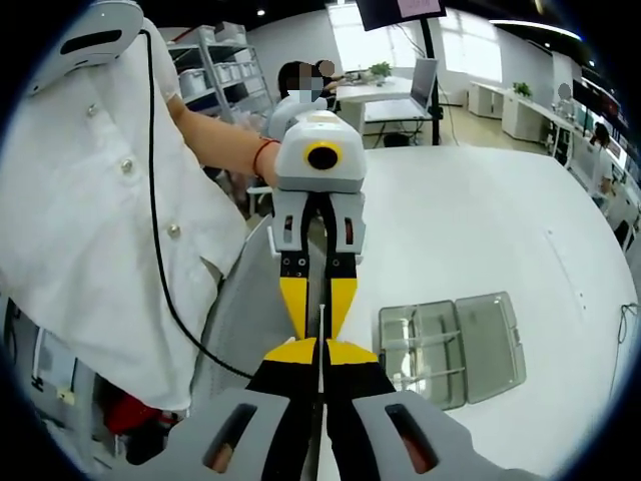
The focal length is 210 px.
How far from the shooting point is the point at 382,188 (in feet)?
1.754

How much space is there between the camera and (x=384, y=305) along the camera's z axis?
0.328 metres

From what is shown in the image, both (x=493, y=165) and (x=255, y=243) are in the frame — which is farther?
(x=493, y=165)

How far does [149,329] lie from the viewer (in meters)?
0.127

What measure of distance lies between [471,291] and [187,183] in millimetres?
448

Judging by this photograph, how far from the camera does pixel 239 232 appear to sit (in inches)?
10.89

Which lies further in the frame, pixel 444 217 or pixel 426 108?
pixel 426 108

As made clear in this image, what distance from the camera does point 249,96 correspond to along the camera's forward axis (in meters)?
2.242

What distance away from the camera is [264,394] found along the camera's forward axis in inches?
2.17

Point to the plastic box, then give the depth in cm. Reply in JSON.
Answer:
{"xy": [451, 351], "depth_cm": 23.8}

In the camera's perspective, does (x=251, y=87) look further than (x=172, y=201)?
Yes

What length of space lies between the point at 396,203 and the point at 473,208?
202 mm

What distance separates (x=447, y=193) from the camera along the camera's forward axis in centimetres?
46.8

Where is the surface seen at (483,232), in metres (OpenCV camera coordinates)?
(0.355, -0.027, 0.365)

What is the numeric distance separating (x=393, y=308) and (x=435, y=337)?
7.6 cm

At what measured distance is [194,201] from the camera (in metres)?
0.202

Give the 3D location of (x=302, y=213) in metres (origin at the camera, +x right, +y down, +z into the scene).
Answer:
(-0.015, -0.027, 0.178)

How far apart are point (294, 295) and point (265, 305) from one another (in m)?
0.139
